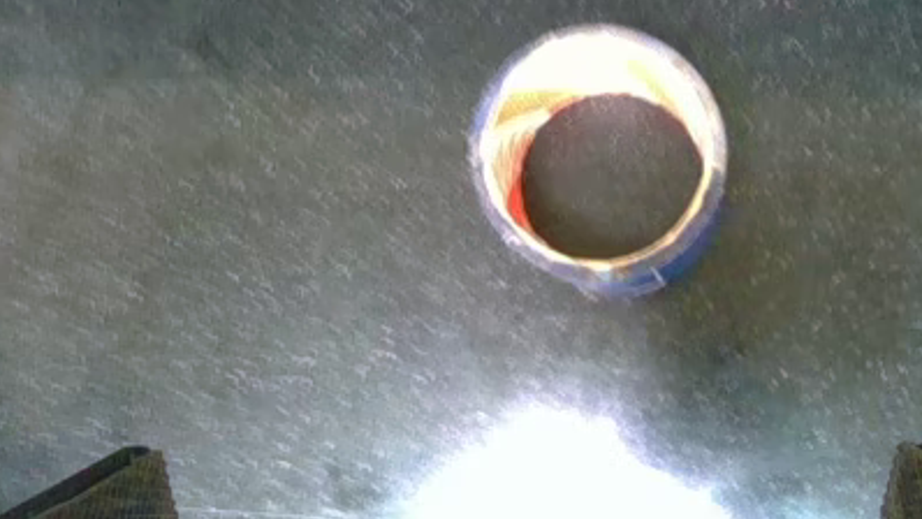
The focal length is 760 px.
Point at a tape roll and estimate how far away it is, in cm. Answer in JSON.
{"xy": [584, 63], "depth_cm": 28.6}
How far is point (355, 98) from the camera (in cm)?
34.6
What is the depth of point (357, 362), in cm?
32.0
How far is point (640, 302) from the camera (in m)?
0.298
